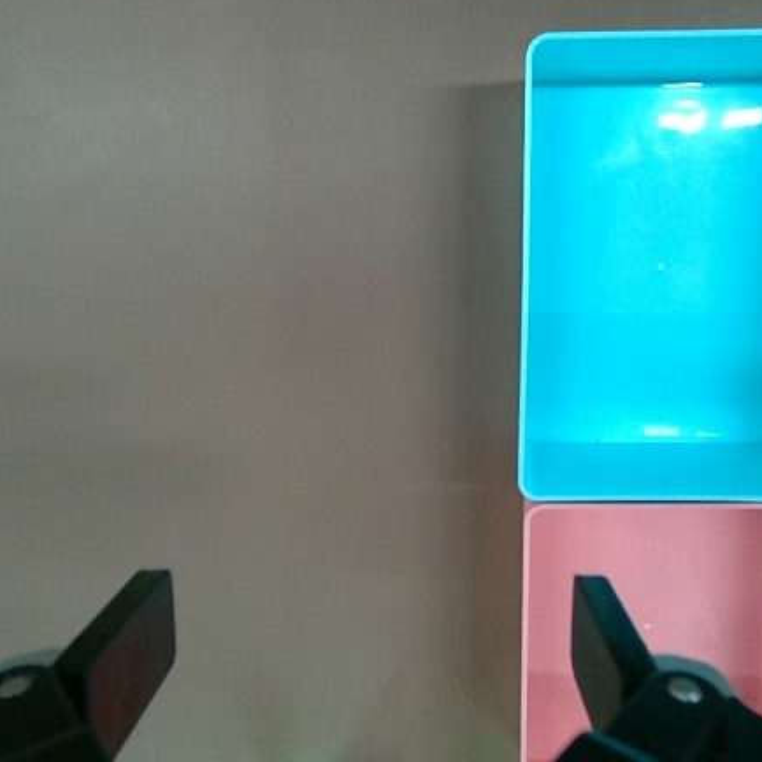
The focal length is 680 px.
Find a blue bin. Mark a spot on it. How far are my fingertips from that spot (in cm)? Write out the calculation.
Where the fingertips would meet: at (379, 590), depth ≈ 16.4 cm
Blue bin: at (710, 165), depth ≈ 54.2 cm
Forward = object depth − fingertip depth = 54.2 − 16.4 = 37.8 cm
Right of the fingertips ≈ 24.0 cm
Down from the fingertips ≈ -20.2 cm
Total distance = √(forward² + right² + down²) = √(37.8² + 24.0² + (-20.2)²) = 49.1 cm
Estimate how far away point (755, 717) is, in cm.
10.7
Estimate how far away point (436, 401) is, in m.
0.587
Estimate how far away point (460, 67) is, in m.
0.535
